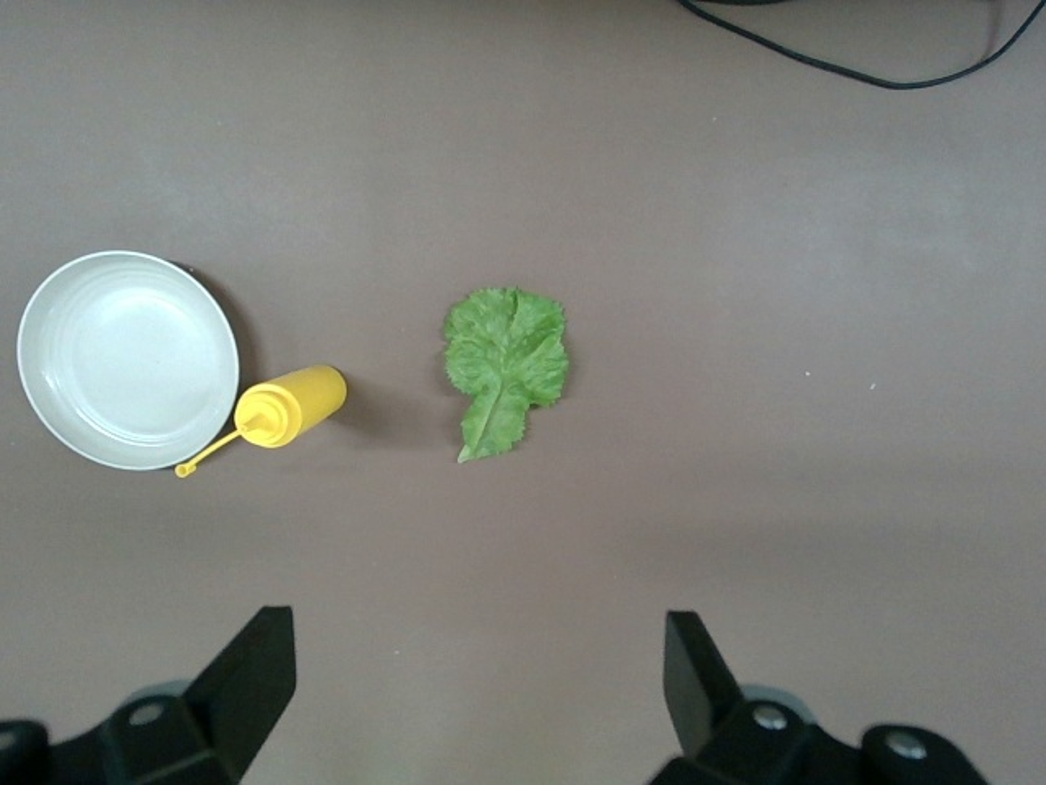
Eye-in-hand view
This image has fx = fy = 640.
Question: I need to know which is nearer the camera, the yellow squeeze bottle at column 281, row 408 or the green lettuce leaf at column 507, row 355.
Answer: The yellow squeeze bottle.

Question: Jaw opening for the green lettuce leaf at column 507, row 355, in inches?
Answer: 4.2 inches.

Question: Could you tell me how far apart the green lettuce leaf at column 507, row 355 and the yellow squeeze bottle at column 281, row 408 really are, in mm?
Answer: 204 millimeters.

